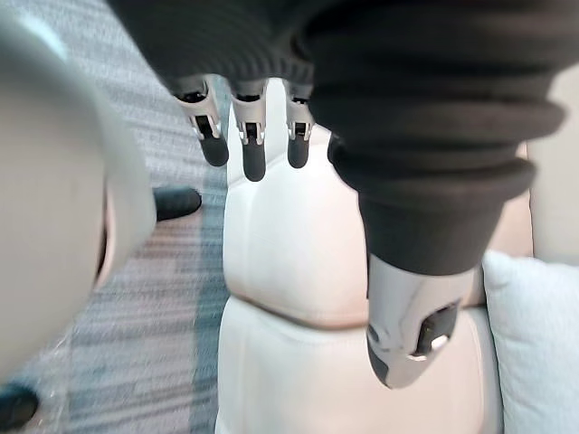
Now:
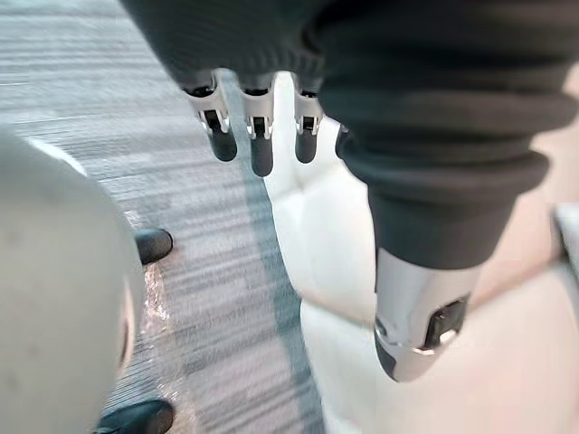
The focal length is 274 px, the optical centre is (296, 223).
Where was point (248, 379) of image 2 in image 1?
[143, 370]
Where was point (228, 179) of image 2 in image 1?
[190, 155]
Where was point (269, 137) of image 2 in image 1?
moved
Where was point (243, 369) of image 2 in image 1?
[142, 358]
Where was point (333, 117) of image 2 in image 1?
on the gripper
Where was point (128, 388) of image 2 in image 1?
hidden
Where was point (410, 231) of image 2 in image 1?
on the gripper
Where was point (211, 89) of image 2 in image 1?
on the gripper
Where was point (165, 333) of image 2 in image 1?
hidden
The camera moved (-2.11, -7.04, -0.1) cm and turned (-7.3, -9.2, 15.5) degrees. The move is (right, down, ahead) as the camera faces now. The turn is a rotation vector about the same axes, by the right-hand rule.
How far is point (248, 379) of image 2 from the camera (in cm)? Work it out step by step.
Match in image 1: (143, 370)
Lens distortion: small
Without the rotation = (143, 370) rotated by (7.3, 9.2, -15.5) degrees = (237, 346)
Shift in y = 346 - 379 = -33 px
Pixels from centre = 346 - 223 = 123 px
Depth = (focal length * move down - pixels from centre * move ahead) / shift = (274 * (-7.04) - 123 * (-0.1)) / (-33) = (-1928.96 - (-12.3)) / (-33) = -1916.66 / (-33) = 58.1 cm
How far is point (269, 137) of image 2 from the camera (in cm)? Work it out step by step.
Match in image 1: it moved, so can't triangulate
Estimated depth: about 17.1 cm
